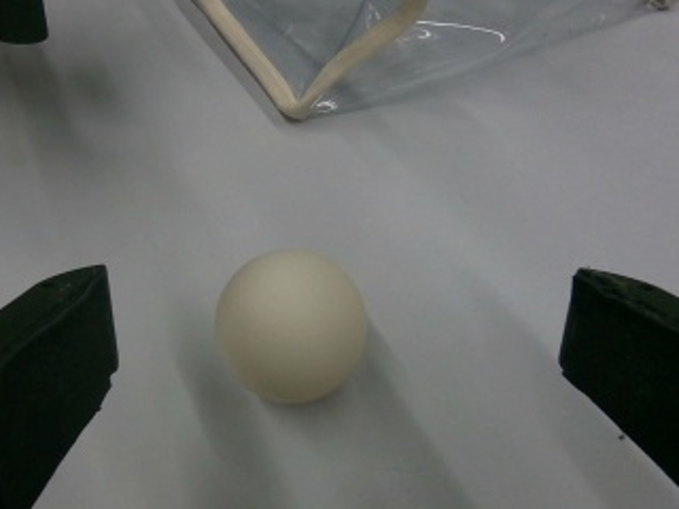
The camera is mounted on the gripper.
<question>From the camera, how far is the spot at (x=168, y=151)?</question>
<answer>185 millimetres.</answer>
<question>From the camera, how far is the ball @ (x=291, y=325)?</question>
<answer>106 millimetres.</answer>
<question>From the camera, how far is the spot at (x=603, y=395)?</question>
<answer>87 millimetres.</answer>
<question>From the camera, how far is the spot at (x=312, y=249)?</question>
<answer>162 millimetres.</answer>
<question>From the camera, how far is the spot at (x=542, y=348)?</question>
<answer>148 millimetres.</answer>
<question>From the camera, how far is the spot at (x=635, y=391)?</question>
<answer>80 millimetres.</answer>
